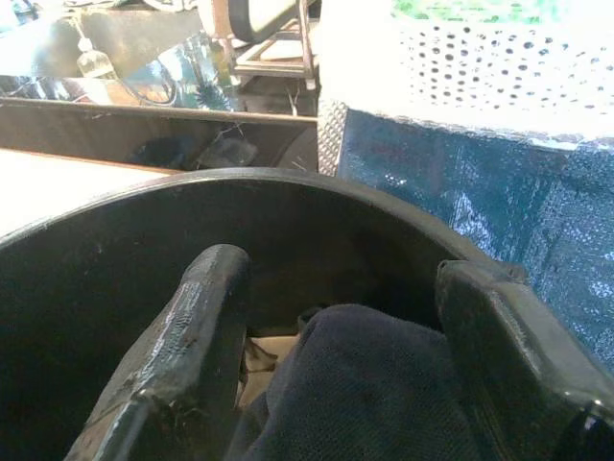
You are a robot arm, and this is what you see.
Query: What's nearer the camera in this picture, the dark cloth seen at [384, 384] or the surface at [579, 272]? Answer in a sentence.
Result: From the camera's viewpoint, the closer of the dark cloth seen at [384, 384] and the surface at [579, 272] is the dark cloth seen at [384, 384].
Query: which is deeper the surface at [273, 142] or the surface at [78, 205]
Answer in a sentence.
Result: Ranking the surface at [273, 142] and the surface at [78, 205] by depth, the farther comes out as the surface at [273, 142].
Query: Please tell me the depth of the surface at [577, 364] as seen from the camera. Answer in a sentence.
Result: The camera is separated from the surface at [577, 364] by 6.0 centimetres.
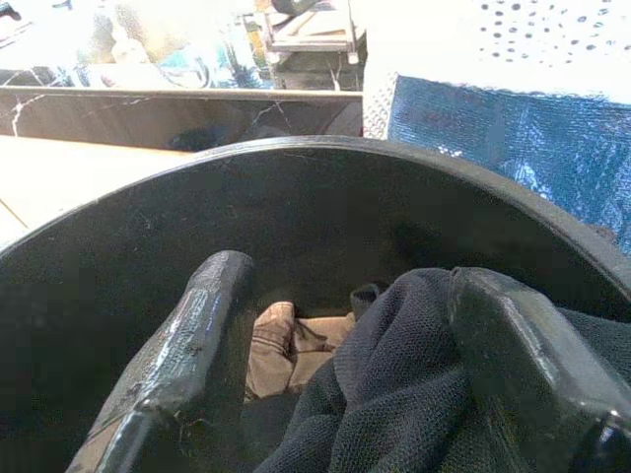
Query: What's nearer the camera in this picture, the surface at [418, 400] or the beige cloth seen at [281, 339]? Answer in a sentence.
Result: From the camera's viewpoint, the closer of the surface at [418, 400] and the beige cloth seen at [281, 339] is the surface at [418, 400].
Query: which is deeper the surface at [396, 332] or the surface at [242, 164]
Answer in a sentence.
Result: Ranking the surface at [396, 332] and the surface at [242, 164] by depth, the farther comes out as the surface at [242, 164].
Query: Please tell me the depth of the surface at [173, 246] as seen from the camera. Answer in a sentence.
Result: The camera is separated from the surface at [173, 246] by 25.1 centimetres.
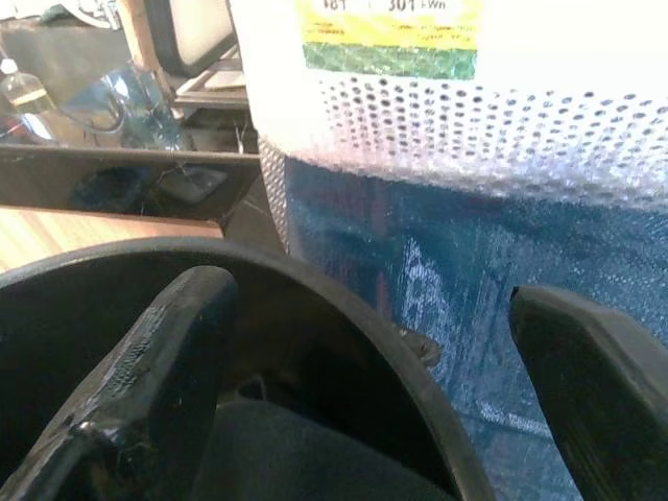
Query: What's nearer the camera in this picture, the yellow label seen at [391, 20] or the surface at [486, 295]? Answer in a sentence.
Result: From the camera's viewpoint, the closer of the yellow label seen at [391, 20] and the surface at [486, 295] is the yellow label seen at [391, 20].
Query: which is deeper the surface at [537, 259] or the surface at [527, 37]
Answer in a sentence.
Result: Ranking the surface at [537, 259] and the surface at [527, 37] by depth, the farther comes out as the surface at [537, 259].
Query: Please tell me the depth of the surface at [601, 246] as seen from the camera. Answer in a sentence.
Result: The camera is separated from the surface at [601, 246] by 24.7 centimetres.
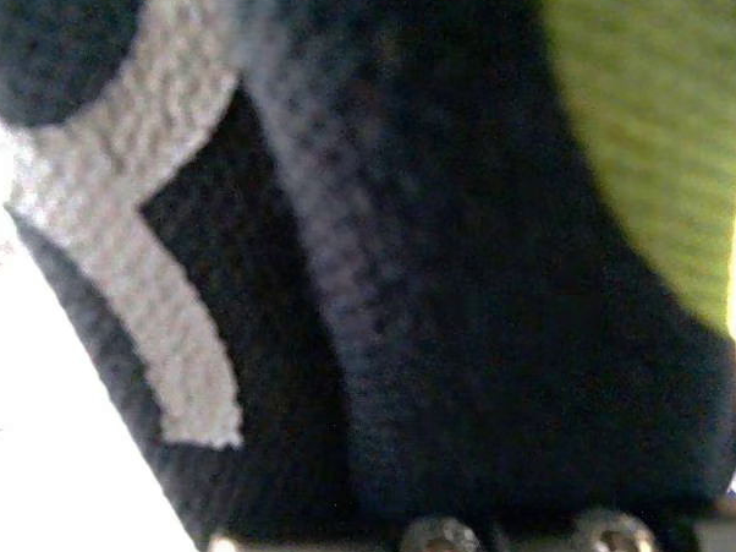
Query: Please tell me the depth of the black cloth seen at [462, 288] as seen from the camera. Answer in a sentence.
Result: The camera is separated from the black cloth seen at [462, 288] by 5.9 centimetres.
